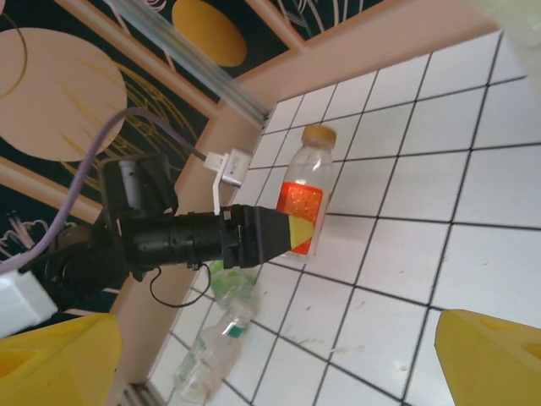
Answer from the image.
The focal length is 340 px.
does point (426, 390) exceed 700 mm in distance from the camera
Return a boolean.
false
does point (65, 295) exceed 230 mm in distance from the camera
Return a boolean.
true
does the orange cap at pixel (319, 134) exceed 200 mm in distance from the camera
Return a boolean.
true
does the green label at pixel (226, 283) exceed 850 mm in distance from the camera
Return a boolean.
false
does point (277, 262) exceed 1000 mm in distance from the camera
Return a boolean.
false
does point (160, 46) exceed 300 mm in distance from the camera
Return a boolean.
true
